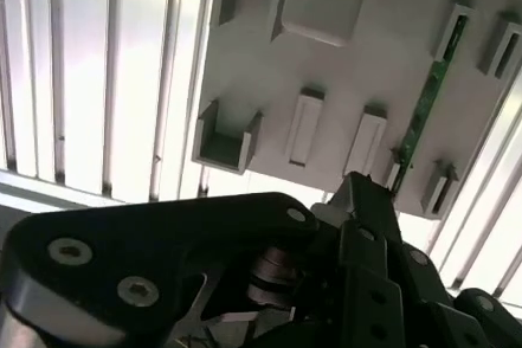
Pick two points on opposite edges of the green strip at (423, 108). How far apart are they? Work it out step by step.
True span ≈ 11.9 cm
Opposite edges: (394, 183), (460, 15)
Apparent span = √((460 - 394)² + (183 - 15)²) = 180 px
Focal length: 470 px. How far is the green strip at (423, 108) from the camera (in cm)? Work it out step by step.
Depth = focal length × true span / apparent span = 470 × 11.9 / 180 = 31.1 cm
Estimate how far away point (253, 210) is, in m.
0.110
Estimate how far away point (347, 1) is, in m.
0.181
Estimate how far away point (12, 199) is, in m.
0.404
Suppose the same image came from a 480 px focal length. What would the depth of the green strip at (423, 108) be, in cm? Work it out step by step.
Depth = focal length × true span / apparent span = 480 × 11.9 / 180 = 31.7 cm
